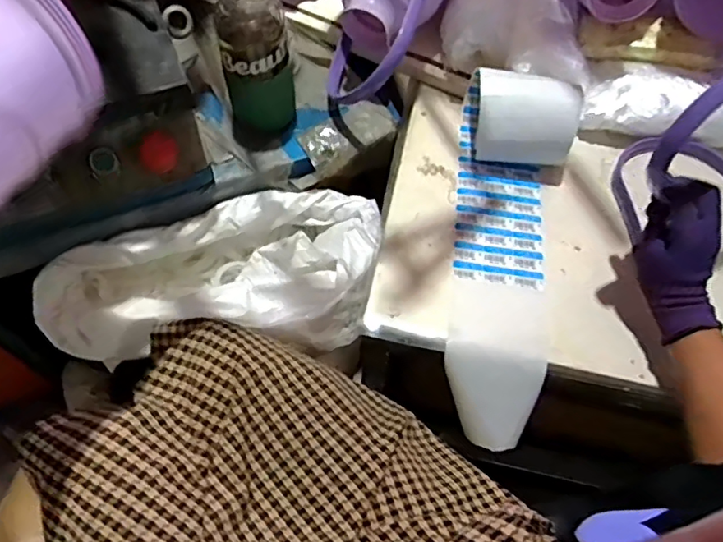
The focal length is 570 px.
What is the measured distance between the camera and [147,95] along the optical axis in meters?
0.594

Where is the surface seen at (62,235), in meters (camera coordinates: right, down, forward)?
(-0.357, -0.043, 0.681)

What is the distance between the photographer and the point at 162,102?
0.612 metres

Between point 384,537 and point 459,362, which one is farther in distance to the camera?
point 459,362

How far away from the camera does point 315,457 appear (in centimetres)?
56.6

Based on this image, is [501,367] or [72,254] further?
[72,254]

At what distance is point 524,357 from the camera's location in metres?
0.625

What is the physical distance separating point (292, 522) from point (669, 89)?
758 millimetres

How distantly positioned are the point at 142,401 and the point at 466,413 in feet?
1.123

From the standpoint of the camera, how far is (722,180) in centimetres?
82.3

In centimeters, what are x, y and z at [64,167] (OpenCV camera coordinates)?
(-33.1, -11.6, 63.7)

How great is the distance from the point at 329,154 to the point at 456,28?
247 millimetres

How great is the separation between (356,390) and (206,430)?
6.52 inches

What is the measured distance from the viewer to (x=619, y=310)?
2.160ft

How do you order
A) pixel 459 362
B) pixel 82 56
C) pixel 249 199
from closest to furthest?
pixel 82 56, pixel 459 362, pixel 249 199

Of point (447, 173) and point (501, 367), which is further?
point (447, 173)

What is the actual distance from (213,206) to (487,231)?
13.96 inches

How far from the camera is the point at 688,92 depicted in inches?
32.03

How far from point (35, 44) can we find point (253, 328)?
379 mm

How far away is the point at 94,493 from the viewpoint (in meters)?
0.497

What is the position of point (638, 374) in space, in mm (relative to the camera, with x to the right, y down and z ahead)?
(301, 112, 621)

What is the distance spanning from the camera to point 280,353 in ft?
2.034

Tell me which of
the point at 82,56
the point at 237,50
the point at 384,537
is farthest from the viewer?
the point at 237,50
